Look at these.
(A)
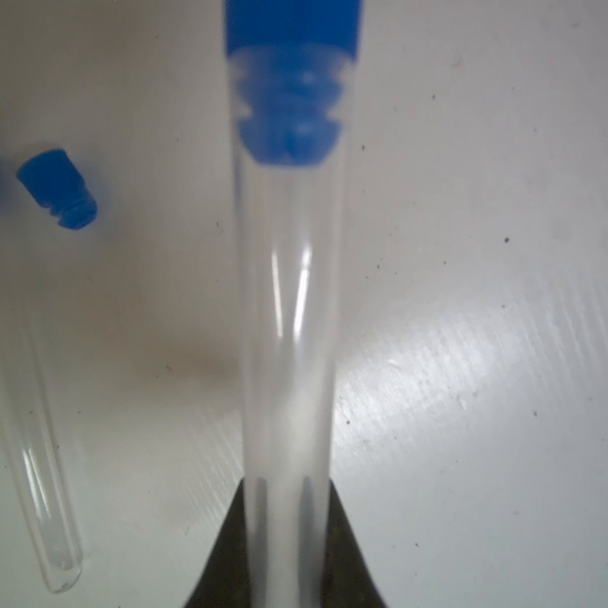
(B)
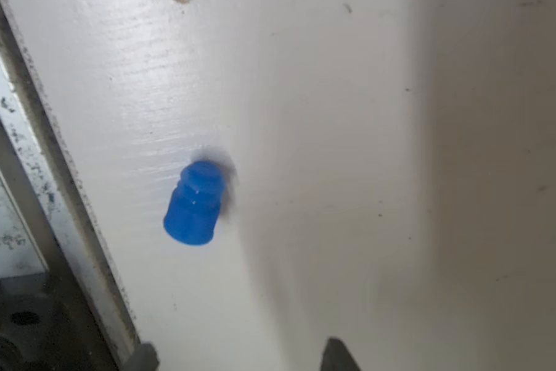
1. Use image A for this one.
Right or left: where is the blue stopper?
left
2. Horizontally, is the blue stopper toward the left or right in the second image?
left
